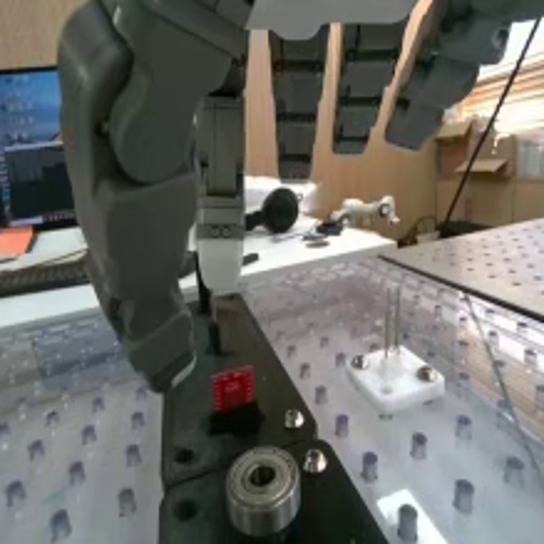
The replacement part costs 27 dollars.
**Question:** In this picture, how far from the camera is pixel 498,448 (metres)?
**Answer:** 0.14 m

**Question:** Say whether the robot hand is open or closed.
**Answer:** The robot hand is open, with nothing held between its fingers.

**Question:** Pixel 272,329 — depth (metres)?
**Answer:** 0.27 m

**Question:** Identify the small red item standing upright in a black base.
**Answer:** It looks like a small red circuit board.

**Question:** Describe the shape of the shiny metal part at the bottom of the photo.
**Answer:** It is a short, round cylinder with a hole in its center.

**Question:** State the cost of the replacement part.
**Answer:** The replacement part costs 27 dollars.

**Question:** Tell me the distance from the viewpoint to the spot near 237,421. Report lengths in metres.
**Answer:** 0.16 m

